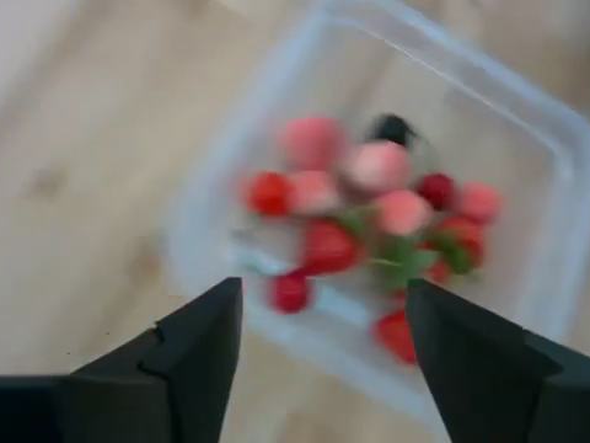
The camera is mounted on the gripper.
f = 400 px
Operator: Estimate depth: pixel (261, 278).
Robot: 0.216 metres
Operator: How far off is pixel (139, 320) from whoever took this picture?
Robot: 0.203 metres
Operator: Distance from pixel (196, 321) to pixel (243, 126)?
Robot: 0.180 metres
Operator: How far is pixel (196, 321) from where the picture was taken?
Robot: 0.077 metres
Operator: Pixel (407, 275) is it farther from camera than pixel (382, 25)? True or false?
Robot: false
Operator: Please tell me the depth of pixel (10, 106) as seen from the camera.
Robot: 0.214 metres
